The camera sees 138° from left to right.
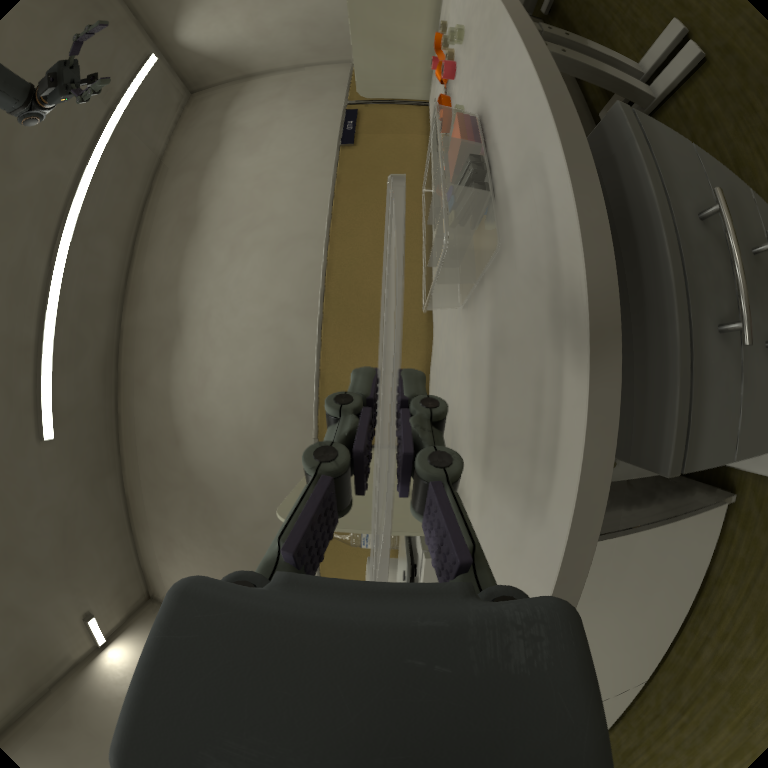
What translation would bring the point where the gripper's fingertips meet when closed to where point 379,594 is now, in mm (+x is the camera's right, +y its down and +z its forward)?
(-2, 26, -92)

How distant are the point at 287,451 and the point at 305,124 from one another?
209.0cm

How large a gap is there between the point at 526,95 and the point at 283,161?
6.508 feet

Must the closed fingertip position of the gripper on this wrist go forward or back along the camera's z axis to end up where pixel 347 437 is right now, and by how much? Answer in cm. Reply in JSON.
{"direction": "back", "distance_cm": 3.4}

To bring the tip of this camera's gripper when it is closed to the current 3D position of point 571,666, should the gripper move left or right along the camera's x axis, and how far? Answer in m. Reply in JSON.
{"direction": "right", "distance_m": 0.027}

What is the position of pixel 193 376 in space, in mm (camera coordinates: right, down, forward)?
(-1106, -44, 1624)

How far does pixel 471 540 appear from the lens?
0.07 meters

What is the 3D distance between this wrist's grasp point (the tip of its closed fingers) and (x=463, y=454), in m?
0.32

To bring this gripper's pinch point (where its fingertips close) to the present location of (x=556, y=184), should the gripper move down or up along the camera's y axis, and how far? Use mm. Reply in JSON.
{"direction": "up", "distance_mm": 142}

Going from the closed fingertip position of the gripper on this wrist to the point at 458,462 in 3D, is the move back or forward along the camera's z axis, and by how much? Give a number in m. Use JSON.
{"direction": "back", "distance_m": 0.048}

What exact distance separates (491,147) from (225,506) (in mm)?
1986

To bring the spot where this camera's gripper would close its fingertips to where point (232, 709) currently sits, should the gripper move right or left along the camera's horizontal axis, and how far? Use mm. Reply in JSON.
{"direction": "left", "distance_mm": 22}

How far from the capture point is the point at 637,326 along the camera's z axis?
0.832 ft

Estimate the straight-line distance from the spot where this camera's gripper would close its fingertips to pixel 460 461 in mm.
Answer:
54

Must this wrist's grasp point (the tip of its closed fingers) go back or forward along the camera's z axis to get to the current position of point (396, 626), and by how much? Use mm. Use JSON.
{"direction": "back", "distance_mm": 101}

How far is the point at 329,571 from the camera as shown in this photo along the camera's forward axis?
88.3 centimetres

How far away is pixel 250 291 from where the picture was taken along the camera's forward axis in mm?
1609

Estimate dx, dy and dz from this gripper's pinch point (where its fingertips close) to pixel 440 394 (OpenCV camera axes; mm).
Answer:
(116, 11, 515)

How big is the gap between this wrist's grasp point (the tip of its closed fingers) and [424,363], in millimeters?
739

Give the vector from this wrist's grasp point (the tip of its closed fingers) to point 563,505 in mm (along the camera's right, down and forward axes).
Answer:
(104, 61, 17)
